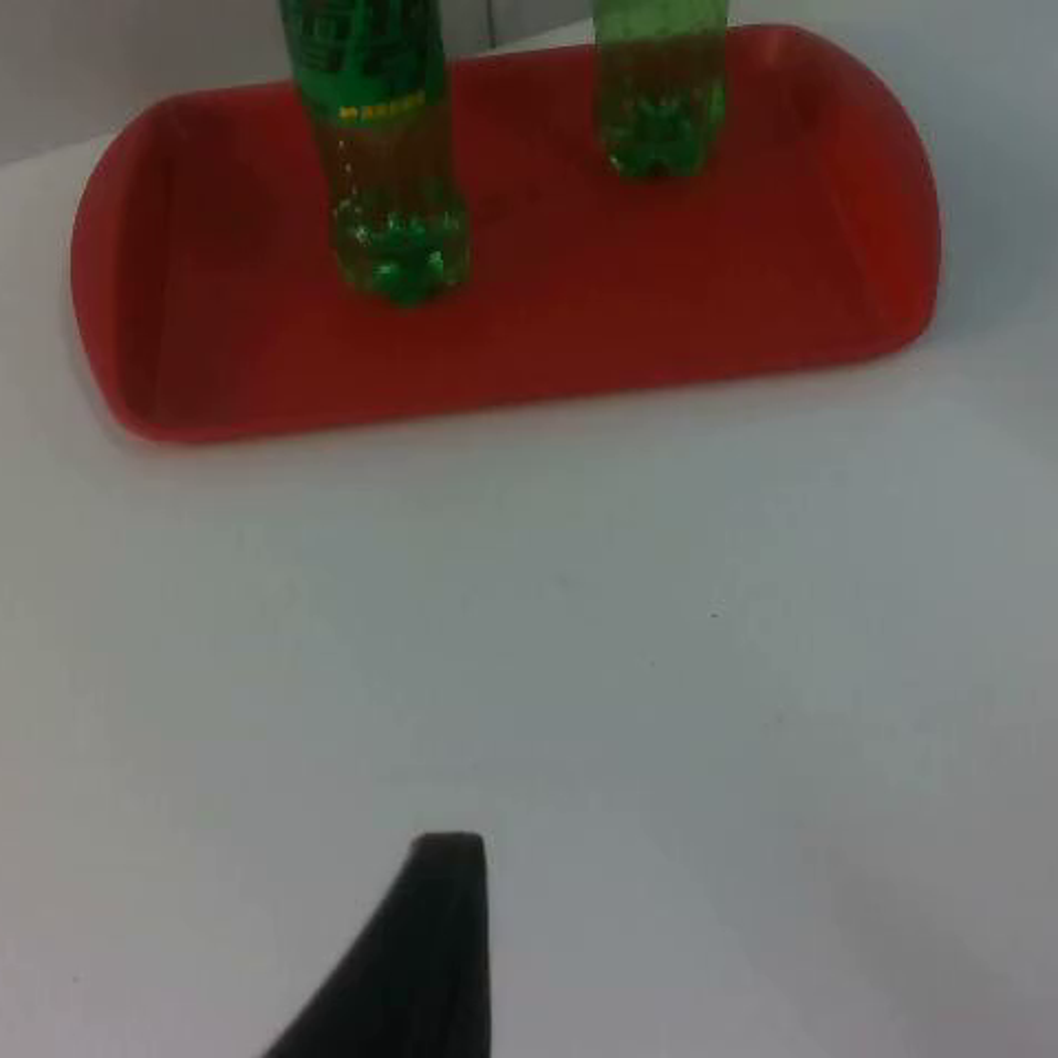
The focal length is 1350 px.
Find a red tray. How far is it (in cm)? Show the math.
Location: (790, 258)
Opposite edges: (74, 284), (932, 178)
Apparent size = sqrt((932 - 74)^2 + (284 - 178)^2) = 865 px
True size ≈ 38.2 cm
Depth = focal length * true size / apparent size = 1350 * 38.2 / 865 = 59.6 cm
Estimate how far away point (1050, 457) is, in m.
0.54
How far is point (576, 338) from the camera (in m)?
0.59
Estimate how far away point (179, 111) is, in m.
0.70
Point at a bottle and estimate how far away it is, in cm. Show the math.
Location: (369, 56)
Opposite edges: (320, 155), (451, 137)
Apparent size = sqrt((451 - 320)^2 + (155 - 137)^2) = 132 px
True size ≈ 5.5 cm
Depth = focal length * true size / apparent size = 1350 * 5.5 / 132 = 56.2 cm
